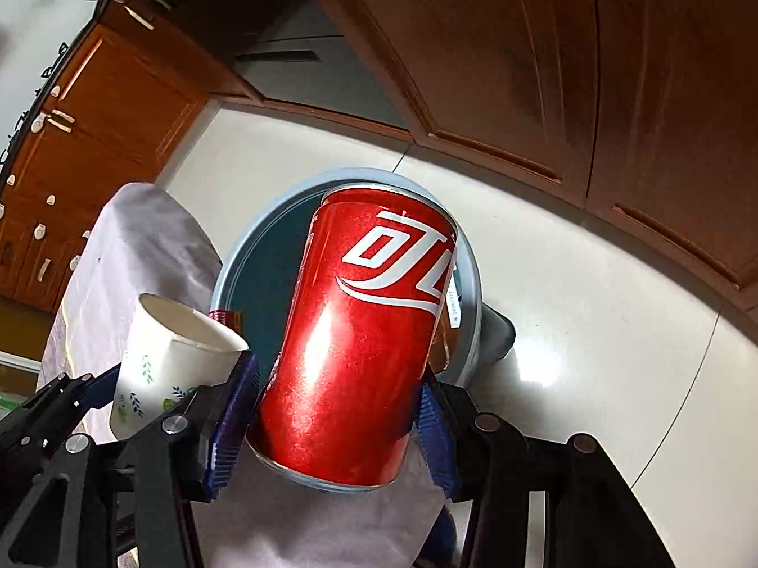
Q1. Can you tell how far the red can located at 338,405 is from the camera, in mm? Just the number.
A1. 91

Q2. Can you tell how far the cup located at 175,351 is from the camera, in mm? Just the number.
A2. 144

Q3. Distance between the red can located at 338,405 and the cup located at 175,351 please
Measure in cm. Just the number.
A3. 9.0

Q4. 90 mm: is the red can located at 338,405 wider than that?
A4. no

